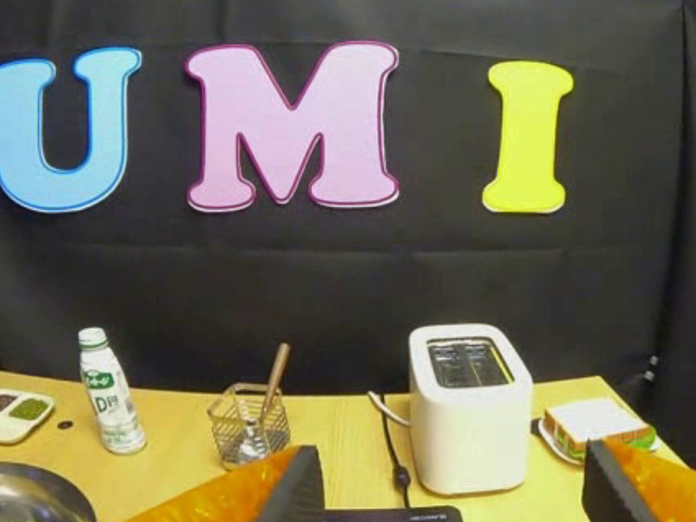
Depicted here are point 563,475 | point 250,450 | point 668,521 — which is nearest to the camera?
point 668,521

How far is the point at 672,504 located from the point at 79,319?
106.7 centimetres

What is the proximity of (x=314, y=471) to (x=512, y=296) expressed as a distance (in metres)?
0.938

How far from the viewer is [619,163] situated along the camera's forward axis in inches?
38.96

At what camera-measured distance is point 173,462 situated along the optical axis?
26.51 inches

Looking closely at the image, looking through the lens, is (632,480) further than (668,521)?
Yes

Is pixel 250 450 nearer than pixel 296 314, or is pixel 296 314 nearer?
pixel 250 450

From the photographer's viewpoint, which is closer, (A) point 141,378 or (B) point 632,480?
(B) point 632,480

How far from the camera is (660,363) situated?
3.679ft

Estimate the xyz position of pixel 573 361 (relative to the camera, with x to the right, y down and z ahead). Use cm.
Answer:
(48.5, 26.1, 107.1)

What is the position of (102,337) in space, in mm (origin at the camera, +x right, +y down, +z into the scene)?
(-341, 122, 668)

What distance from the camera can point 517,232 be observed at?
0.995 m

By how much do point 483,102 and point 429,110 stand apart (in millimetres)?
109

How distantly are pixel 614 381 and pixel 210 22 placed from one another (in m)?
1.221

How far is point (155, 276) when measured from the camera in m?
0.965

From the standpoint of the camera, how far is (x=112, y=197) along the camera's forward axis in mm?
923

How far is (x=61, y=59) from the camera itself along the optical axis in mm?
845

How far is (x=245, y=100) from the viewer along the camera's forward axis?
2.974 feet

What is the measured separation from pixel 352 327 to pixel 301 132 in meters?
0.423

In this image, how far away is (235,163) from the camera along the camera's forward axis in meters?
0.931

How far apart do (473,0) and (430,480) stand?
3.076 ft

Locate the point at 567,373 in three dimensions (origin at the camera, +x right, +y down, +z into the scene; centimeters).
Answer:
(47.0, 29.0, 107.2)

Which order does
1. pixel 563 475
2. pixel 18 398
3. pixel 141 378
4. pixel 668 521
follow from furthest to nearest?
pixel 141 378
pixel 18 398
pixel 563 475
pixel 668 521
